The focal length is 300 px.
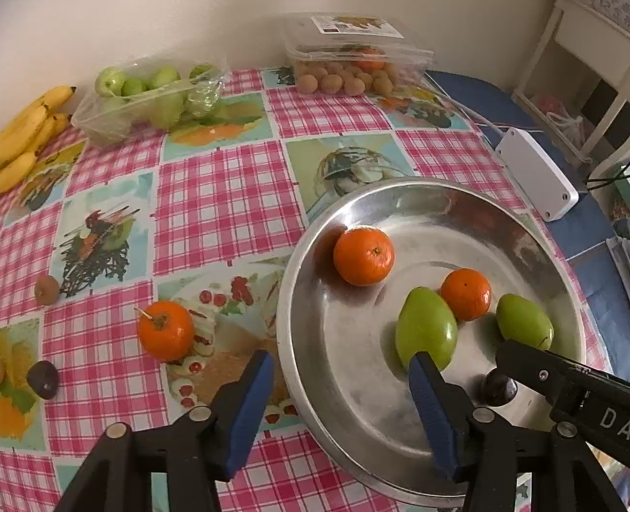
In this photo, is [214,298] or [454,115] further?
[454,115]

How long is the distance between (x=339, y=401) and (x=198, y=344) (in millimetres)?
97

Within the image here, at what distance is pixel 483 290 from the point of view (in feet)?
0.57

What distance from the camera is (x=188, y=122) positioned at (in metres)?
0.29

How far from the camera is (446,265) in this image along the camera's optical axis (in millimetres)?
219

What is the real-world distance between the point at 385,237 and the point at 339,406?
109 millimetres

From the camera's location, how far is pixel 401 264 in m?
0.22

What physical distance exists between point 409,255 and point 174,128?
0.28 metres

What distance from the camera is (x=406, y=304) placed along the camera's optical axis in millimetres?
170

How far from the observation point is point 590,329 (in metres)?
0.19

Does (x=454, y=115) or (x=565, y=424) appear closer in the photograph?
(x=565, y=424)

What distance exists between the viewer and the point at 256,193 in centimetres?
24.3

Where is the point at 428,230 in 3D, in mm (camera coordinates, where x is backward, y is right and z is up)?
(-230, 92, 21)

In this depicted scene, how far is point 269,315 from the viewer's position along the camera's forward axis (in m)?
0.19

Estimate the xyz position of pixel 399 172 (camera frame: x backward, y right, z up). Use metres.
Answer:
(-0.267, 0.079, 0.080)

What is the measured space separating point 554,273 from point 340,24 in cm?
35.6

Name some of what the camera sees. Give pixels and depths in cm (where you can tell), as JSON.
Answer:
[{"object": "small brown fruit", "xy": [46, 289]}, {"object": "tangerine", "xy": [166, 330], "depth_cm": 15.3}, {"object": "dark plum", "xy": [43, 379]}]

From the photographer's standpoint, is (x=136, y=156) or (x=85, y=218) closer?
(x=85, y=218)
